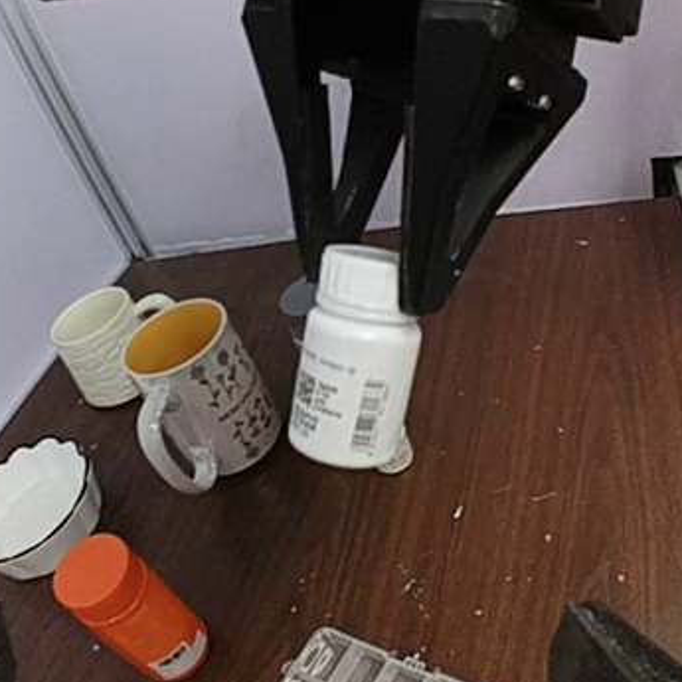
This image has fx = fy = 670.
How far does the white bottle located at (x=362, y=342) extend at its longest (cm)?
5.8 cm
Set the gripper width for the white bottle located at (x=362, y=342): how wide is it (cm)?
3.0 cm
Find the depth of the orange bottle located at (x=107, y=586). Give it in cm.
33.3 cm
